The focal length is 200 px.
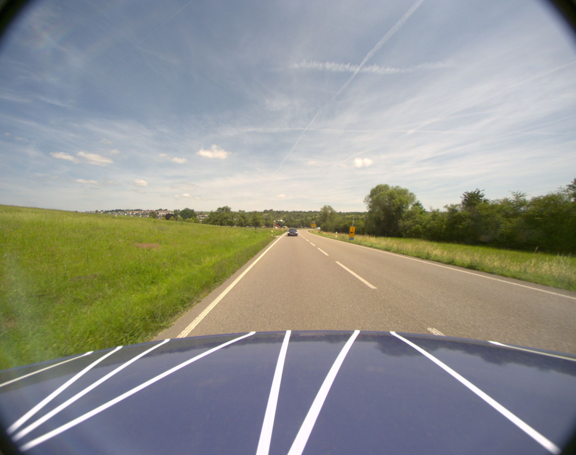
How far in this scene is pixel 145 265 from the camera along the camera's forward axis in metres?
7.52

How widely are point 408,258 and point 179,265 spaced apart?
1097 centimetres

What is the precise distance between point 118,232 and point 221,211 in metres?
57.8

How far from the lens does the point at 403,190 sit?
5195 centimetres

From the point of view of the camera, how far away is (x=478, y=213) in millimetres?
33074

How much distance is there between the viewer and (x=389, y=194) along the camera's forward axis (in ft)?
168

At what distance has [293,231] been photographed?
37282mm

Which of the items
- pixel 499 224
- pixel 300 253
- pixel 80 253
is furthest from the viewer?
pixel 499 224

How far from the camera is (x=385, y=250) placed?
13127mm

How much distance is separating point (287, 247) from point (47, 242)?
12892 millimetres

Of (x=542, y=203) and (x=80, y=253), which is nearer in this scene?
(x=80, y=253)

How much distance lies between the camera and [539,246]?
23.9 meters

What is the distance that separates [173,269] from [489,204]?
1693 inches

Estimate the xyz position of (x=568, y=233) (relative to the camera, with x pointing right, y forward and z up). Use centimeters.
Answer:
(2885, 2087, -37)

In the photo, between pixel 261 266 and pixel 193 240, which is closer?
pixel 261 266

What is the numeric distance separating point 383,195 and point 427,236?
14.8 metres

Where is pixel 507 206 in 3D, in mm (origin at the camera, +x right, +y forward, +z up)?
(29704, 27512, 3115)

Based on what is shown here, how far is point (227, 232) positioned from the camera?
2603cm

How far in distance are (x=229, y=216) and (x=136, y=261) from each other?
176 feet

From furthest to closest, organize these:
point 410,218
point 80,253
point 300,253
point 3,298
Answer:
1. point 410,218
2. point 300,253
3. point 80,253
4. point 3,298

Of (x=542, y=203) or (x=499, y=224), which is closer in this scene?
(x=542, y=203)

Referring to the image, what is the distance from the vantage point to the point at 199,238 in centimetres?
1711

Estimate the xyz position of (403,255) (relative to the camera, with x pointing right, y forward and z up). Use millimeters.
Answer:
(6308, 11116, -1428)
